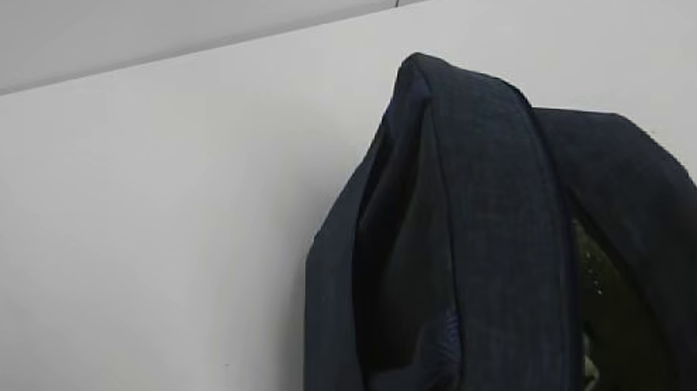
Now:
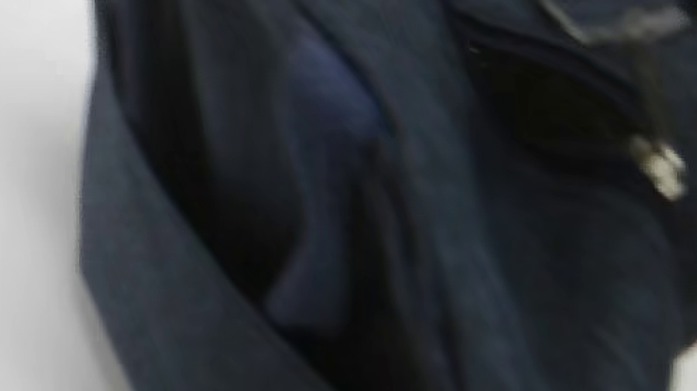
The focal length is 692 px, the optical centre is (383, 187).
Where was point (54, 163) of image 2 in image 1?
[320, 170]
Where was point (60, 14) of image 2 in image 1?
[347, 63]
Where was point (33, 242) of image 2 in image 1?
[296, 219]
